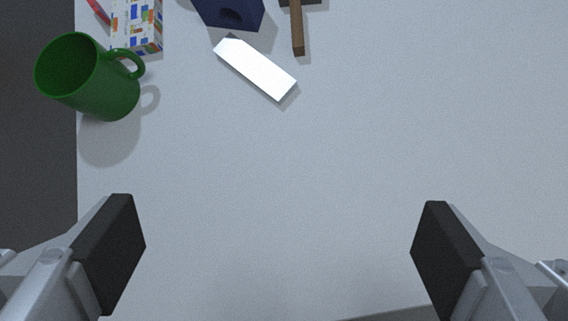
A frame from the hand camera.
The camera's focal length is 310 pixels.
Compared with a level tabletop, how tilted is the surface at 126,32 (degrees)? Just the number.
0
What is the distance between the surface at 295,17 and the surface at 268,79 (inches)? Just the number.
3.4
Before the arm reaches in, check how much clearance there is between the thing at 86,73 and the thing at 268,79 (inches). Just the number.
3.4
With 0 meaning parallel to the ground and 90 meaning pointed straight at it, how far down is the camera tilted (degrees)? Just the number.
73
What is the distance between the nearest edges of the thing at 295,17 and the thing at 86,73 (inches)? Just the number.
7.4
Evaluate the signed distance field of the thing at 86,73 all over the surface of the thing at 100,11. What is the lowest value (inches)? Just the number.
2.8
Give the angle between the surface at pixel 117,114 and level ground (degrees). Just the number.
86
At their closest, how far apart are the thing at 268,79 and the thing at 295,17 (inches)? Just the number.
1.1
